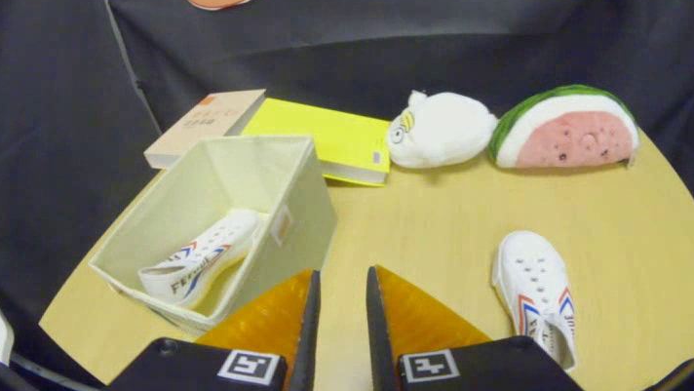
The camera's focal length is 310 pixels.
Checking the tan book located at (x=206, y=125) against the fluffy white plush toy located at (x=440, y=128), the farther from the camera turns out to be the tan book.
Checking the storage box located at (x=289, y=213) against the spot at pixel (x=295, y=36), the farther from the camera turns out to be the spot at pixel (x=295, y=36).
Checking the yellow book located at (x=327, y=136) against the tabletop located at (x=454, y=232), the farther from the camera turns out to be the yellow book.
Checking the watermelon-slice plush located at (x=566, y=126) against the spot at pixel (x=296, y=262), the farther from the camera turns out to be the watermelon-slice plush located at (x=566, y=126).
